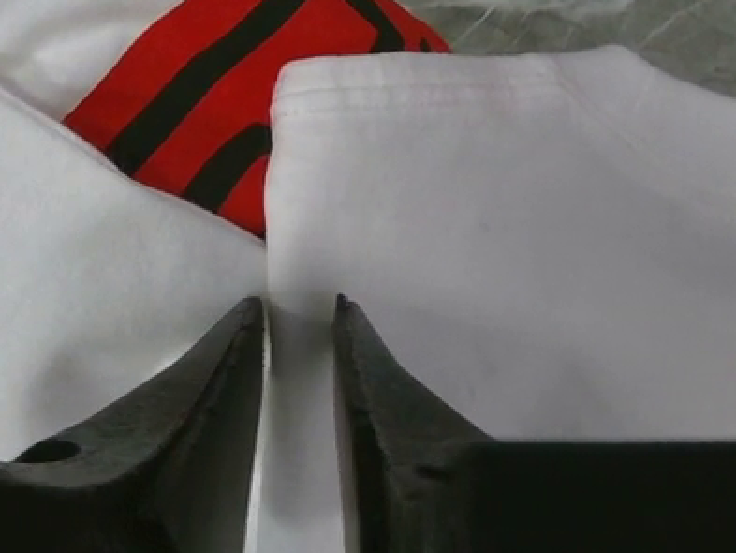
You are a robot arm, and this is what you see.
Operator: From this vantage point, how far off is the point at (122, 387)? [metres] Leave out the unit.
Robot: 0.142
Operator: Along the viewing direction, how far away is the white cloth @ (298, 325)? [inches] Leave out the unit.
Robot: 5.8
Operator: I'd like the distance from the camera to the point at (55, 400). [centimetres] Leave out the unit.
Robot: 13.7
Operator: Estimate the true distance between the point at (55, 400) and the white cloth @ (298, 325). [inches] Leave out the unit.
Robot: 1.9
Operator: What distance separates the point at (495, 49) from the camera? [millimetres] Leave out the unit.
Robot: 194
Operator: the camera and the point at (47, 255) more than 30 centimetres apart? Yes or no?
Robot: No.
